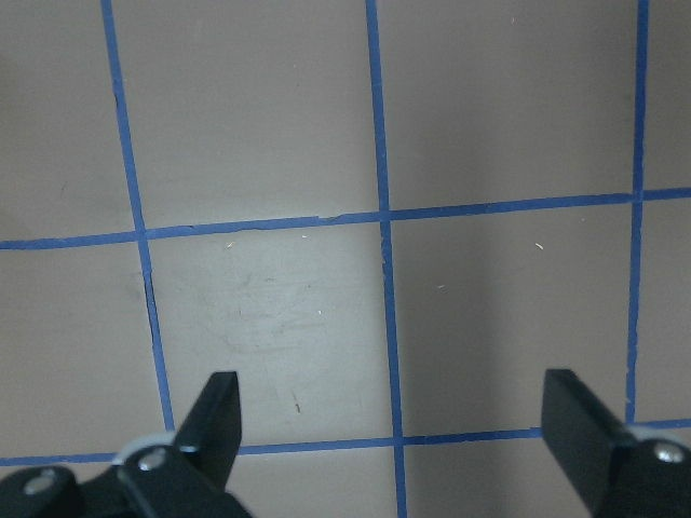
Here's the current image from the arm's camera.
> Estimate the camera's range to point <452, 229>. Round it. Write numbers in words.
forty-nine centimetres
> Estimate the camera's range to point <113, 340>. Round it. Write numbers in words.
fifty-two centimetres
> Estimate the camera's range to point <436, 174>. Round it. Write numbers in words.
forty-eight centimetres
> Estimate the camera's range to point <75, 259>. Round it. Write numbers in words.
fifty centimetres
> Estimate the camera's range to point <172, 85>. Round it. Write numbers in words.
forty-seven centimetres
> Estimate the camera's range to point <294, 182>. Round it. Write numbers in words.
forty-eight centimetres
